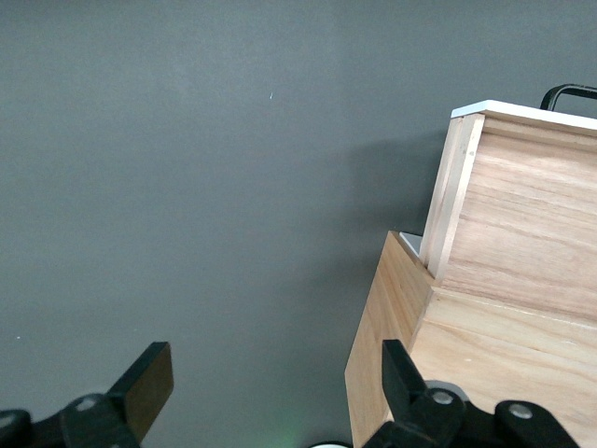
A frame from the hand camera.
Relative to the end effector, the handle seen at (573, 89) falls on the right.
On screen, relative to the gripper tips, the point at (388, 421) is lower.
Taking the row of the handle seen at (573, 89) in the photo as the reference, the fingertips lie below it.
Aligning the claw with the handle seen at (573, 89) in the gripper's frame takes 11 inches right and 7 inches up.
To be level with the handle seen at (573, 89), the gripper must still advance 8 inches.
